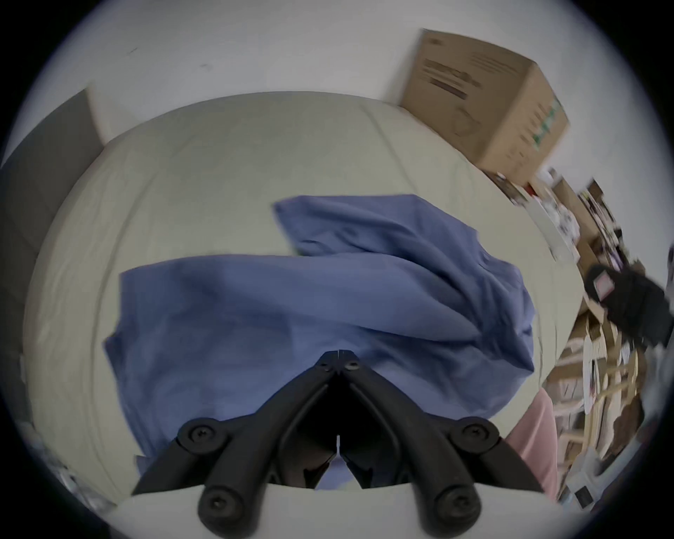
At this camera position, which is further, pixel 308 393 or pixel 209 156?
pixel 209 156

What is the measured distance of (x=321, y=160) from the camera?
31.5 centimetres

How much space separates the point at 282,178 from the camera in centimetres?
27.2

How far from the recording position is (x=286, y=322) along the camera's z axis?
6.61 inches

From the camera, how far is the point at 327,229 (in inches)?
8.97

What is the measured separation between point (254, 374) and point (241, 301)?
2.53 inches

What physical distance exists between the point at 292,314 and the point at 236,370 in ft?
0.232

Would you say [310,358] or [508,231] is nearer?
[310,358]

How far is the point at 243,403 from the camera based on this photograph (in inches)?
5.10

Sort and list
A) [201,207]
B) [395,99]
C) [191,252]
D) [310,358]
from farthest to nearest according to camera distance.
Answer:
[395,99] > [201,207] > [191,252] > [310,358]

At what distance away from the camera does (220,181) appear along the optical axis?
0.250 metres

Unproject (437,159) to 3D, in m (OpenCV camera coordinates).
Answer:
(0.267, -0.297, 0.439)

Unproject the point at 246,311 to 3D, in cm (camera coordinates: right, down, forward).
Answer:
(-8.0, 3.7, 16.3)

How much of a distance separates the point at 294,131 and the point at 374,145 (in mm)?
184

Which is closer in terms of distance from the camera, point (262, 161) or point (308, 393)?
point (308, 393)

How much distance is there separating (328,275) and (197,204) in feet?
0.697

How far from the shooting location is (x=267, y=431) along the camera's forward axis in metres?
0.046

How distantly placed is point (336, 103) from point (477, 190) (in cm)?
55.7

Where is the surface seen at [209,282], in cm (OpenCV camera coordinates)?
(-11.5, 1.1, 15.6)

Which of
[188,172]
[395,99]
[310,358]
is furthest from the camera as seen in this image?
[395,99]

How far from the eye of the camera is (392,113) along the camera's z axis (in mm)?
628

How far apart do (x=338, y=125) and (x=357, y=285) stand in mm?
454

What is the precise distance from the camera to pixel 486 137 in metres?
0.452
